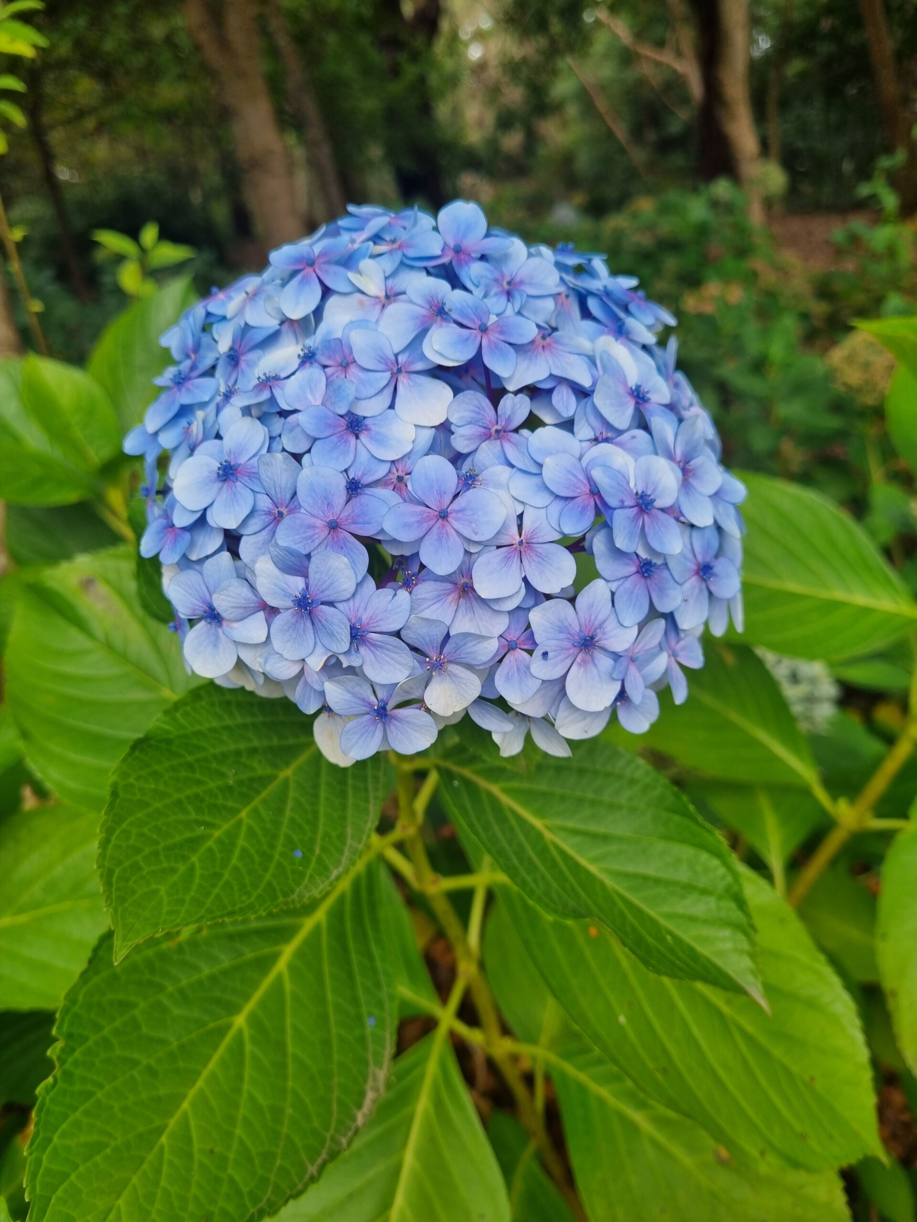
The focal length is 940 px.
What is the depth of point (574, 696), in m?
0.191
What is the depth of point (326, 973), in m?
0.239
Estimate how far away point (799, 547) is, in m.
0.309
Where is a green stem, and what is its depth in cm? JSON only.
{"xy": [474, 975], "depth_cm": 28.8}
